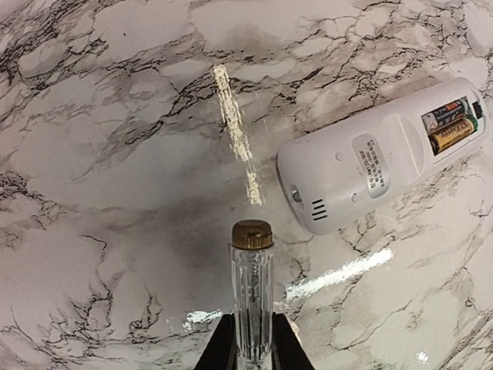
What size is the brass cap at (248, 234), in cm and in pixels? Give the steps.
Actual size ~ 1.3 cm
Edges: (232, 234), (271, 234)
Size in pixels = 271 - 232 = 39 px
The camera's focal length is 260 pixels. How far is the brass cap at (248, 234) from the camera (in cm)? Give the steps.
Distance = focal length * actual size / size in pixels = 260 * 1.3 / 39 = 8.7 cm
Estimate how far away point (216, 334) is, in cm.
7.6
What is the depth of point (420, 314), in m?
0.134
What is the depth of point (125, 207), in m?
0.116
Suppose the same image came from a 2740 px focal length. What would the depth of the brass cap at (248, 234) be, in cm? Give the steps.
Distance = focal length * actual size / size in pixels = 2740 * 1.3 / 39 = 91.3 cm
